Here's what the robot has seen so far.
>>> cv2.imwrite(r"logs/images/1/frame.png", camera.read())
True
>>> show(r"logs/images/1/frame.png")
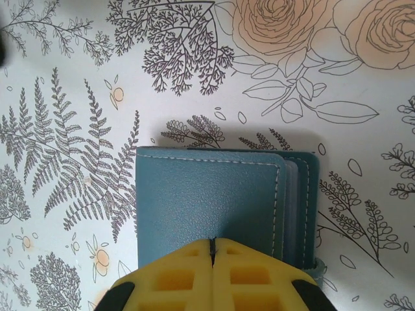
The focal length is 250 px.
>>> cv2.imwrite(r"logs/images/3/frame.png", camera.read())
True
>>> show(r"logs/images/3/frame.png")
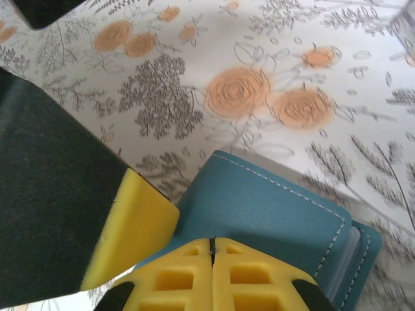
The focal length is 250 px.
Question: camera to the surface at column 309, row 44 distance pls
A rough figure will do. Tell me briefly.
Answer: Approximately 16 cm.

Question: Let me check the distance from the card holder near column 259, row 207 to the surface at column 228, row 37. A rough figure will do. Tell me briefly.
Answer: I'd say 14 cm.

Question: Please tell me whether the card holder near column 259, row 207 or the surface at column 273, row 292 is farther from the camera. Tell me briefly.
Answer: My answer is the card holder near column 259, row 207.

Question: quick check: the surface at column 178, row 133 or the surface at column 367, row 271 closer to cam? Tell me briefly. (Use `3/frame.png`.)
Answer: That's the surface at column 367, row 271.

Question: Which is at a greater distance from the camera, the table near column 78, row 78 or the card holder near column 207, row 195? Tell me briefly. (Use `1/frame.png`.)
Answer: The table lies farther out.

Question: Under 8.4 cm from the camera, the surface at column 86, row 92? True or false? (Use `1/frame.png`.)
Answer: false

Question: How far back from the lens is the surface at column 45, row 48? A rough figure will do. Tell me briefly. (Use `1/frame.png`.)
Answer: 16 cm.

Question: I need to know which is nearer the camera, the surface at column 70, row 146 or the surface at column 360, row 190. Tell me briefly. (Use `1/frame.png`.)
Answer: The surface at column 360, row 190, it seems.

